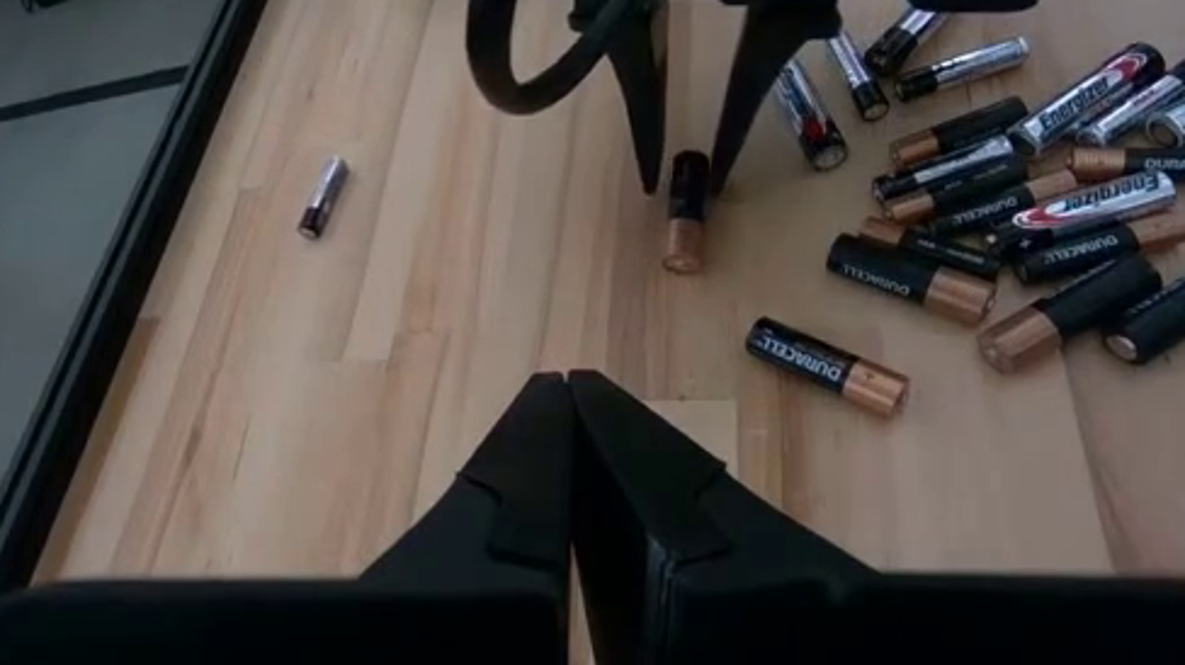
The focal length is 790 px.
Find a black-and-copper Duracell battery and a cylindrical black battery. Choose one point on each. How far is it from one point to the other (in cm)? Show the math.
Black-and-copper Duracell battery: at (792, 350), depth ≈ 24.9 cm
Cylindrical black battery: at (987, 122), depth ≈ 26.8 cm
Gap in the image plane ≈ 10.7 cm
Depth gap = 26.8 - 24.9 = 1.9 cm
Distance = sqrt(gap in the image plane^2 + depth gap^2) = sqrt(10.7^2 + 1.9^2) = 10.9 cm
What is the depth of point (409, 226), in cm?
35.9
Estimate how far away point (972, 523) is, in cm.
21.7
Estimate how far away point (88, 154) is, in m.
2.102
